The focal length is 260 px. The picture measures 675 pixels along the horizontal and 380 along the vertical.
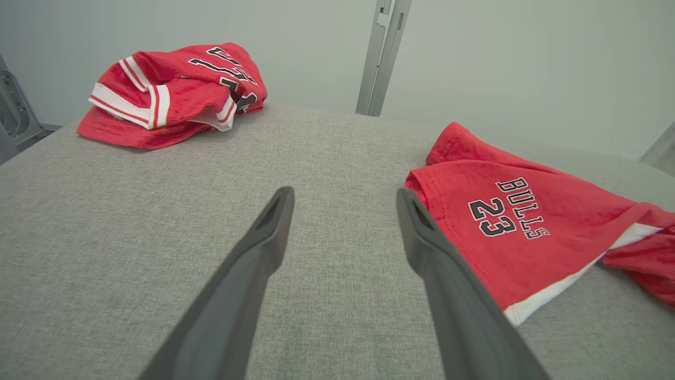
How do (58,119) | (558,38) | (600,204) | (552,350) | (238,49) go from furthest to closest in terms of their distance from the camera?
(58,119) → (558,38) → (238,49) → (600,204) → (552,350)

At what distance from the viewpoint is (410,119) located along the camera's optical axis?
2.455ft

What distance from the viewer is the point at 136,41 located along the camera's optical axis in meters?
0.62

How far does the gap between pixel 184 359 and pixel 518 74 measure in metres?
0.86

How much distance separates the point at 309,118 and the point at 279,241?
1.022ft

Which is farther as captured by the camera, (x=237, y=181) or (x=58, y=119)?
(x=58, y=119)

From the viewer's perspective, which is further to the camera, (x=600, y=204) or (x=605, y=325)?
(x=600, y=204)

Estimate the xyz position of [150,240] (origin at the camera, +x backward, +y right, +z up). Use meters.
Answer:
(-0.180, -0.134, -0.043)

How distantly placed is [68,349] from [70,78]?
0.89m

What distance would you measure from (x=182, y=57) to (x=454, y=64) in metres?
0.62

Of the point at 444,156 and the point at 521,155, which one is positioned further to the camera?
the point at 521,155

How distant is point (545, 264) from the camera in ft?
0.61

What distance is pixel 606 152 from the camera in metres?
0.81

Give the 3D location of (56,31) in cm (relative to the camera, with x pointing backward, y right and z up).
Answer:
(-60.0, -71.3, 37.7)

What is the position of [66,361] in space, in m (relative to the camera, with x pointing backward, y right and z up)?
(-0.122, -0.141, -0.095)

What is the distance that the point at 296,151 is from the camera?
0.29 m

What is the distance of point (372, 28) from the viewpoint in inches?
24.02

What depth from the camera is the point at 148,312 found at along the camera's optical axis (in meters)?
0.14

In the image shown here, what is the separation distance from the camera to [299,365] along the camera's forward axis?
5.46 inches

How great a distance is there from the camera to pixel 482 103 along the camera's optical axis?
2.359ft

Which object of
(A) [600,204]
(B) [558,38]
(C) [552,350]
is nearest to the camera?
(C) [552,350]

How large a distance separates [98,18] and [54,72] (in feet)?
0.77

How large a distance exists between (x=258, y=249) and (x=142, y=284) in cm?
13.8
